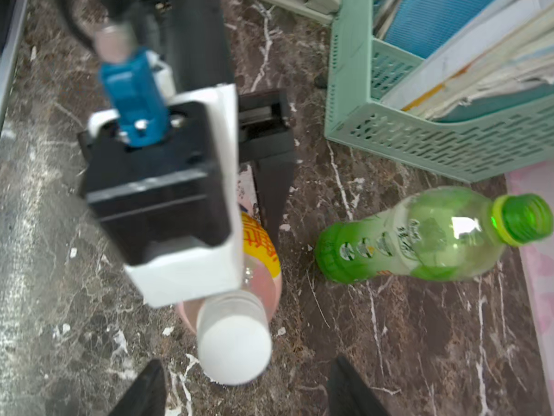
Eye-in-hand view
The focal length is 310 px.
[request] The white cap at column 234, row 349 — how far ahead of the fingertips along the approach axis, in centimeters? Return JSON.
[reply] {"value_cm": 2}
